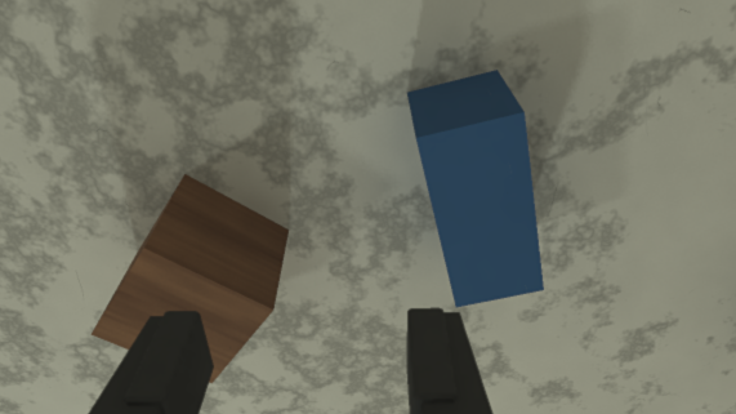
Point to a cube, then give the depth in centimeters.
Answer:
[201,271], 18.3 centimeters

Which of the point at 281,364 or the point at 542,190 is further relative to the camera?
the point at 281,364

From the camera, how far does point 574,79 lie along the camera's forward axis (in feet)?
0.643

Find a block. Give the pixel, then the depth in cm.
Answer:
[480,186], 17.6 cm

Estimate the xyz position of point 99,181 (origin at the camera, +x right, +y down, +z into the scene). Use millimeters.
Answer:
(-109, -11, 217)

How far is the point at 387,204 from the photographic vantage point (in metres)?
0.225

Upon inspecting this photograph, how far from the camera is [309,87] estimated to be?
7.73 inches

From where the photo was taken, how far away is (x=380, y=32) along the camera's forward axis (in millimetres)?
186

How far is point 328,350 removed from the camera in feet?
0.900

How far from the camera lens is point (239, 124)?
204mm

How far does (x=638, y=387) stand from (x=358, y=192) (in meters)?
0.200

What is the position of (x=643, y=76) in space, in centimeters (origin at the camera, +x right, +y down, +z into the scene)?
(10.2, -4.8, 19.6)

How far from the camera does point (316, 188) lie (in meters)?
0.221

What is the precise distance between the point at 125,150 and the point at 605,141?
189 mm

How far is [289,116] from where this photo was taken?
203 millimetres

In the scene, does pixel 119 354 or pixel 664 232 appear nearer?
pixel 664 232

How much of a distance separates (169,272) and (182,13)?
0.088m

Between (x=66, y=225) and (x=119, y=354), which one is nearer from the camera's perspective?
(x=66, y=225)
